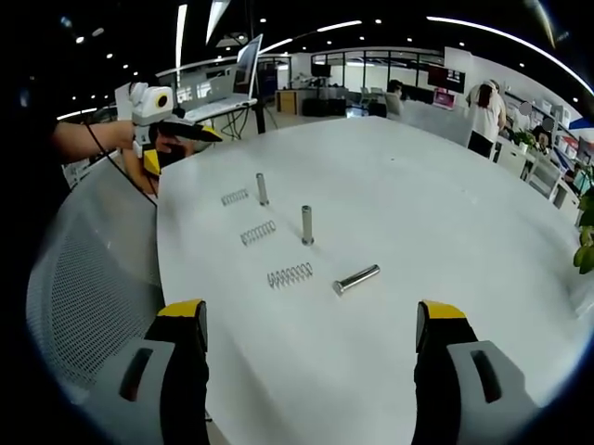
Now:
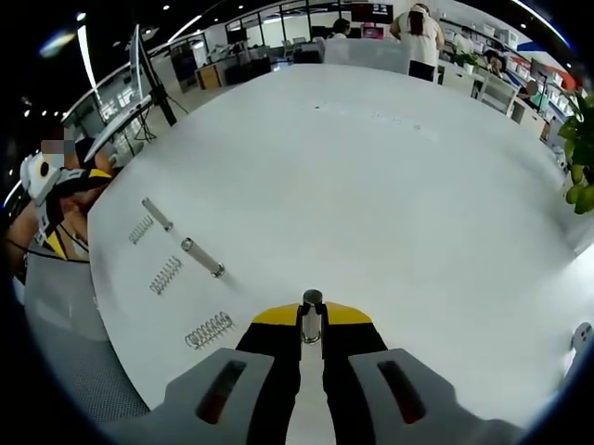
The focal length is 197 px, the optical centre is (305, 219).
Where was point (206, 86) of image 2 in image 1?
[282, 109]
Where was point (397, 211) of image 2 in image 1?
[438, 239]
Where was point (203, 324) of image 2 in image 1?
[285, 272]
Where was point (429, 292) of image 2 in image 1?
[452, 291]
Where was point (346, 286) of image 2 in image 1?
[399, 272]
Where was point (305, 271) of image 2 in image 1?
[374, 256]
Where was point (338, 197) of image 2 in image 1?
[401, 220]
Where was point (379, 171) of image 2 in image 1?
[430, 213]
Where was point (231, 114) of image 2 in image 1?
[321, 142]
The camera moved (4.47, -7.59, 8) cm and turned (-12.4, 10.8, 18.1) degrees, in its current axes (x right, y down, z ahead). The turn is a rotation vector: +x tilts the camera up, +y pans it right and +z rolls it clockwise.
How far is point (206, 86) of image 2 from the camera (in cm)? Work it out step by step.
In image 1: (282, 109)
Lens distortion: too large to triangulate
Depth by eye ≈ 362.7 cm
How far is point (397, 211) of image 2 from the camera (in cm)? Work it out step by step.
In image 1: (438, 239)
Lens distortion: too large to triangulate
Depth by eye ≈ 20.2 cm
